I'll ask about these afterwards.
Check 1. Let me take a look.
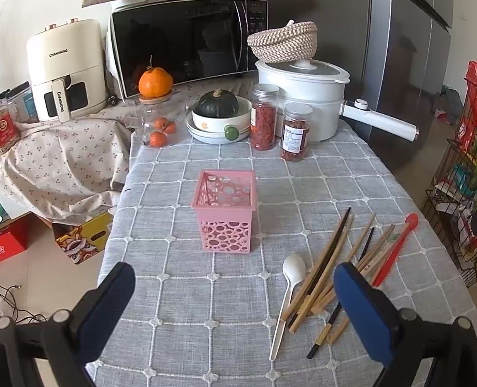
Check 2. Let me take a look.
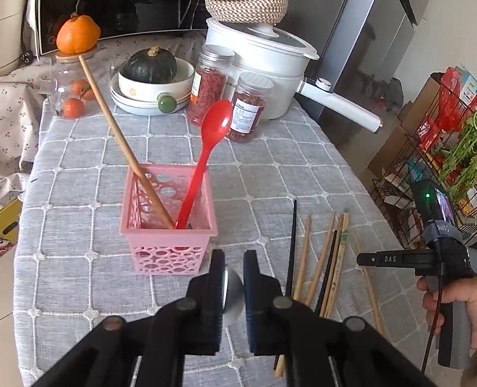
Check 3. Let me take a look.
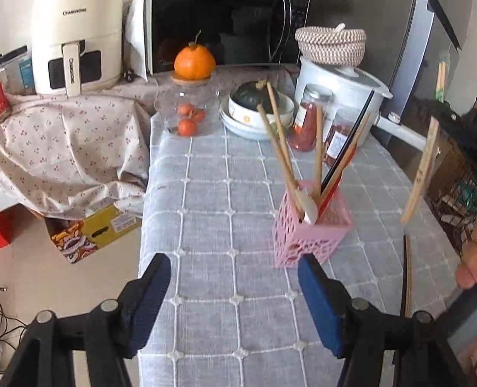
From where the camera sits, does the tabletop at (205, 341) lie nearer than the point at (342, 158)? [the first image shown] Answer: yes
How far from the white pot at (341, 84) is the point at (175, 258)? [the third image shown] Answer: Best guess: 449 mm.
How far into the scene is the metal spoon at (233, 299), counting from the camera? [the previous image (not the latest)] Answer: Approximately 124 mm.
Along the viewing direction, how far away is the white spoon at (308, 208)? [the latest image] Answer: The white spoon at (308, 208) sits about 217 mm away.
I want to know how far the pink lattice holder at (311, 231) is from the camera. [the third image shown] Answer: Roughly 252 mm from the viewpoint.
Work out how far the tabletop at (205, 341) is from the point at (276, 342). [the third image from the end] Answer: approx 84 mm
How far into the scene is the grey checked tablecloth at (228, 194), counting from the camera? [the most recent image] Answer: That's 392 mm.
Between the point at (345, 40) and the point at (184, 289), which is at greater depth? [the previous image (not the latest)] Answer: That would be the point at (345, 40).
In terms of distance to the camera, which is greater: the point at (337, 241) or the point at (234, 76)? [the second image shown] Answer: The point at (234, 76) sits farther back.
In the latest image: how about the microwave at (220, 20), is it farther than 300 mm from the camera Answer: yes
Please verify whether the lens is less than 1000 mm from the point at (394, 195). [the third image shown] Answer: yes
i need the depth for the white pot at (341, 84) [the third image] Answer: The depth is 423 mm.
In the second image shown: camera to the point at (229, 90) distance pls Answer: Around 419 mm.
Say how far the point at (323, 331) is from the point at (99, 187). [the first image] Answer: Roughly 680 mm in a straight line.
